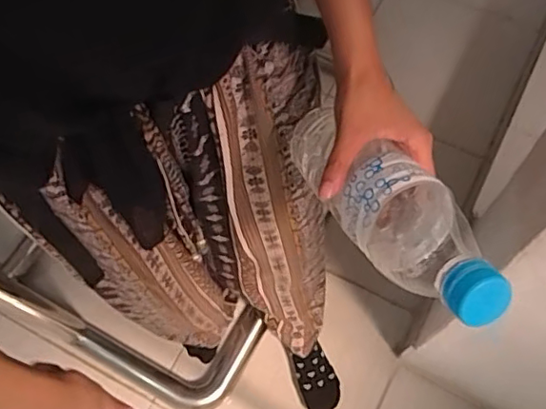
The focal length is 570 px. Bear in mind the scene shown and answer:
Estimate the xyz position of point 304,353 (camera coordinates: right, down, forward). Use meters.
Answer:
(0.060, 0.282, 1.089)

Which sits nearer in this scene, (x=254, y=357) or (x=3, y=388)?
(x=3, y=388)

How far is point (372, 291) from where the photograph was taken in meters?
1.172

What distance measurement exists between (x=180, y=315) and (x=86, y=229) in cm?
31.8

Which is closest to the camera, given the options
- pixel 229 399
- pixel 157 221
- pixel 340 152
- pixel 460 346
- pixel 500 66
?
pixel 340 152

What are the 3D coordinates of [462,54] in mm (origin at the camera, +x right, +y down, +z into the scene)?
(487, -386, 1476)

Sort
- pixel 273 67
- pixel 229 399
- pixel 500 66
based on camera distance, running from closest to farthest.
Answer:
pixel 273 67
pixel 229 399
pixel 500 66

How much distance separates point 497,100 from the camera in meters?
1.394

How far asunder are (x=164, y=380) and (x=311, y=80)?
2.571 feet

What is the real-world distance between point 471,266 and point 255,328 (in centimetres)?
87.3

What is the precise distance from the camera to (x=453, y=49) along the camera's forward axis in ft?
4.915

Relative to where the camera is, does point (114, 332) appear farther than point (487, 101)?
No

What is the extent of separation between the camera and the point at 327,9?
41.8 cm

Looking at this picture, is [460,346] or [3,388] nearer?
[3,388]

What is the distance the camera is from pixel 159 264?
701 mm

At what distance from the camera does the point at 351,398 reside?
44.16 inches

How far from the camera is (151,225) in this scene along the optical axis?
544 mm

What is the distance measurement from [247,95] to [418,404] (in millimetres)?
839

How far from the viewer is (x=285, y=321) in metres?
1.056

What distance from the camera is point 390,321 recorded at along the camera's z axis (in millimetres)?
1158

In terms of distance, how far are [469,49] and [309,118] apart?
114.7cm

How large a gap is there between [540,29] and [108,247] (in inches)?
48.40

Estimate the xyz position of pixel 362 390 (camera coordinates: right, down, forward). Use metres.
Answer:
(0.176, 0.365, 1.128)
